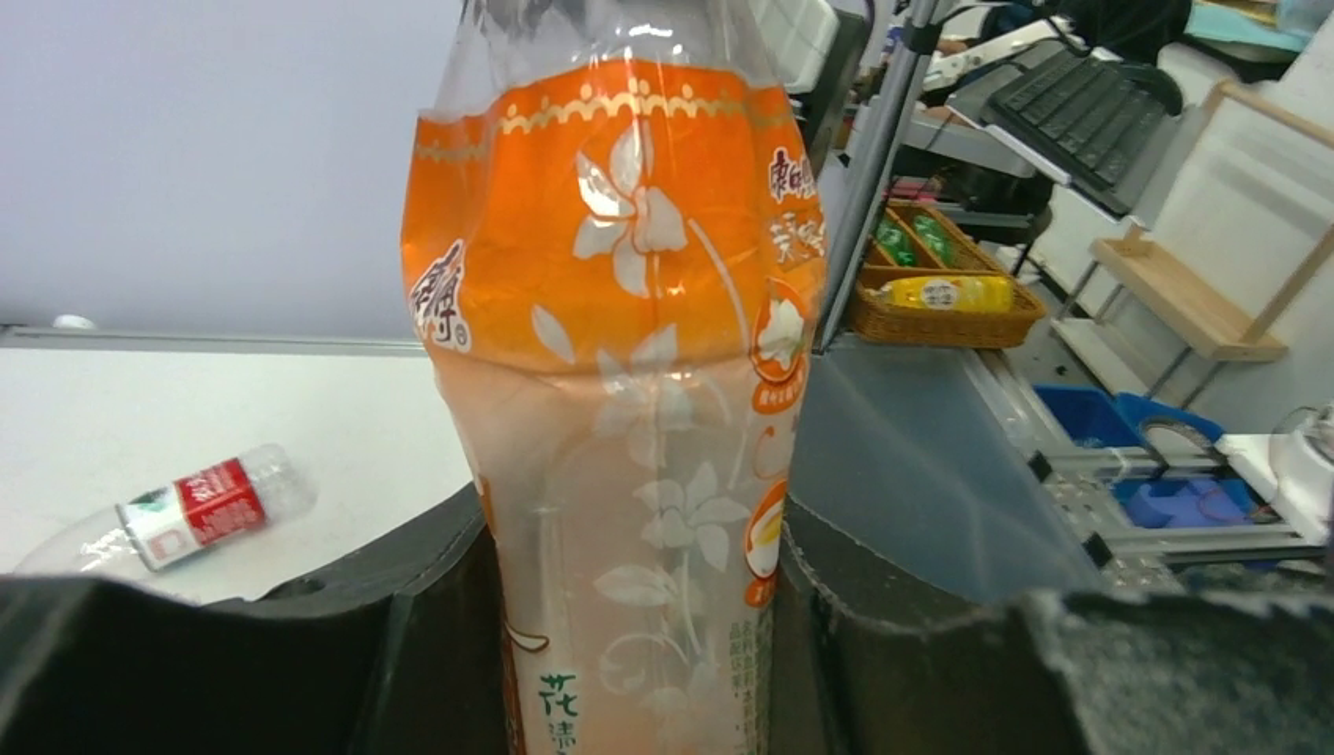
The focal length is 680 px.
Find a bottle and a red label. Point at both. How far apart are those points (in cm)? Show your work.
Bottle: at (136, 538), depth: about 53.3 cm
Red label: at (219, 502), depth: about 56.7 cm
Offset across the image: about 5.0 cm
Depth offset = 56.7 - 53.3 = 3.4 cm
Straight-line distance = sqrt(offset across the image^2 + depth offset^2) = sqrt(5.0^2 + 3.4^2) = 6.0 cm
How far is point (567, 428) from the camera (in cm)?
7.0
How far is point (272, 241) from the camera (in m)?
0.770
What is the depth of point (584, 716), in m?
0.088
